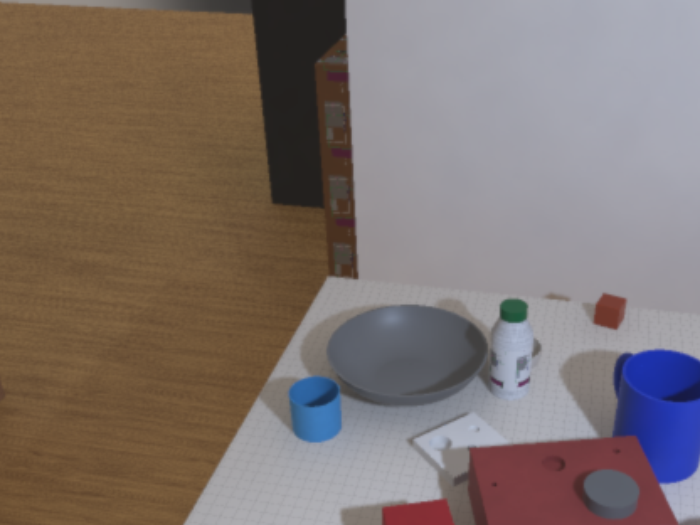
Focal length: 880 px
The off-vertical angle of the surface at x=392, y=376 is 90 deg.
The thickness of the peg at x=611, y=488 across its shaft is 1.9 inches.
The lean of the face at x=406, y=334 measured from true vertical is 49 deg.
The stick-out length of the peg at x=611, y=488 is 0.6 inches.
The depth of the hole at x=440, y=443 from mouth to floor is 0.4 inches.
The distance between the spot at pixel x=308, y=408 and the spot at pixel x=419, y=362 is 7.3 inches.
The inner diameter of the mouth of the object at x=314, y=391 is 2.0 inches.
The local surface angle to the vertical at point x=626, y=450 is 89 deg.
